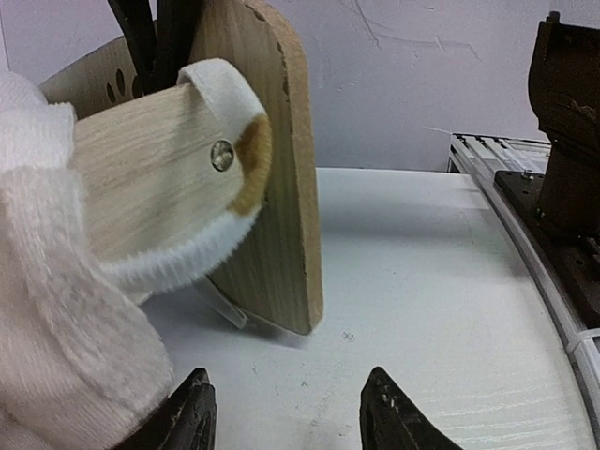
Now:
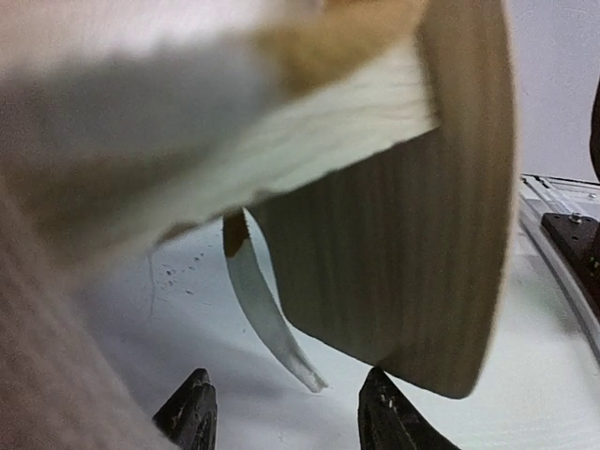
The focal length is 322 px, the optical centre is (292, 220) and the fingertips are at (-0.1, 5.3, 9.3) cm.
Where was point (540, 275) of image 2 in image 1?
[491, 226]
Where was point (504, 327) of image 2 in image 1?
[453, 273]
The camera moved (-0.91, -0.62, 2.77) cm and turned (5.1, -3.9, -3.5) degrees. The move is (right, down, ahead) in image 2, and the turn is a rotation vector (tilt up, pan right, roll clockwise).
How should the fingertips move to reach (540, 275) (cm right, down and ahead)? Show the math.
Match in image 1: (491, 226)
Lens distortion: too large to triangulate
Depth ≈ 19.3 cm
Right of the camera ≈ 19.1 cm
Down from the camera ≈ 4.2 cm
Offset = (right, down, depth) − fingertips = (19.1, 4.2, 19.3) − (-0.1, 5.3, 9.3) = (19.2, -1.1, 10.0) cm
Between the fingers? no
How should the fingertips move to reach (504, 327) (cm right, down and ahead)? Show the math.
Match in image 1: (453, 273)
Lens distortion: too large to triangulate
Depth ≈ 15.5 cm
Right of the camera ≈ 12.7 cm
Down from the camera ≈ 6.4 cm
Offset = (right, down, depth) − fingertips = (12.7, 6.4, 15.5) − (-0.1, 5.3, 9.3) = (12.8, 1.1, 6.2) cm
Between the fingers? no
